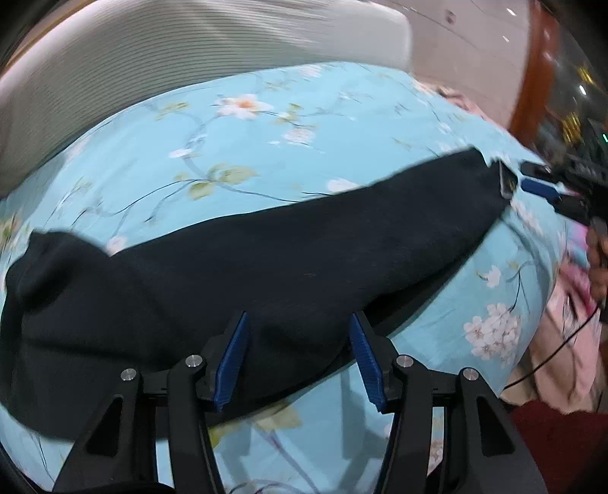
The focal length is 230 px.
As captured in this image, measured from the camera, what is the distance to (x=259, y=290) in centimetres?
14.0

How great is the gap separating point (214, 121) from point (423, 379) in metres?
0.440

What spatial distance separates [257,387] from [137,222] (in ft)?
0.711

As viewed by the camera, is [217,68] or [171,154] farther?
[217,68]

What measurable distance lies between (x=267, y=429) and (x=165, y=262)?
131 mm

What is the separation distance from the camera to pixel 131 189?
246 mm

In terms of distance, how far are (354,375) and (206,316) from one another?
101 millimetres

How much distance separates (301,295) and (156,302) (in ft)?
0.303

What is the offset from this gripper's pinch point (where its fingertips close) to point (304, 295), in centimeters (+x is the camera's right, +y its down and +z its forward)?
(0.3, -1.1, 0.7)

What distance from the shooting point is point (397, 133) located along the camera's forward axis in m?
0.328

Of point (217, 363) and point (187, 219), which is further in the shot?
point (187, 219)

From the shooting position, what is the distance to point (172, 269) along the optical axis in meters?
0.142

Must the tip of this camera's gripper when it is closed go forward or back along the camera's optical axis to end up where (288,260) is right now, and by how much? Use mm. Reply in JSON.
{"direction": "forward", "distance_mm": 26}

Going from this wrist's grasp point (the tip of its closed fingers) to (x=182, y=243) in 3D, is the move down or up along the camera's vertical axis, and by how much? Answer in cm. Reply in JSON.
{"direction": "up", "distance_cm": 4.4}

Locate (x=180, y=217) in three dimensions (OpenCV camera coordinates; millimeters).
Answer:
(-123, -39, 220)

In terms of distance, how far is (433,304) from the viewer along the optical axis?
16.6 cm

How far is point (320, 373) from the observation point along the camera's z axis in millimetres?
135

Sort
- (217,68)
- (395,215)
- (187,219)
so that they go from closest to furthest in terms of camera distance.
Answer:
(395,215) < (187,219) < (217,68)

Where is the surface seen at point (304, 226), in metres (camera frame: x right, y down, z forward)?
(0.004, -0.022, 0.178)

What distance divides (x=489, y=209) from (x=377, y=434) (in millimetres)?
253

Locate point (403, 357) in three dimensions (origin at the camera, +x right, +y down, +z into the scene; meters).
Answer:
(0.039, 0.038, 0.076)

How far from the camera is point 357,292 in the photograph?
0.139 metres

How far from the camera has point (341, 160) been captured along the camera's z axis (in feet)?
0.923

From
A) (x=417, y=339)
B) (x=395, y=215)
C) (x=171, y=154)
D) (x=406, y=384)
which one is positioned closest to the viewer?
(x=406, y=384)

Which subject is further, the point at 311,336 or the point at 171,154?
the point at 171,154

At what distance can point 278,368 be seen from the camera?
11.9 centimetres

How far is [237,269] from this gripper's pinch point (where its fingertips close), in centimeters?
5.0
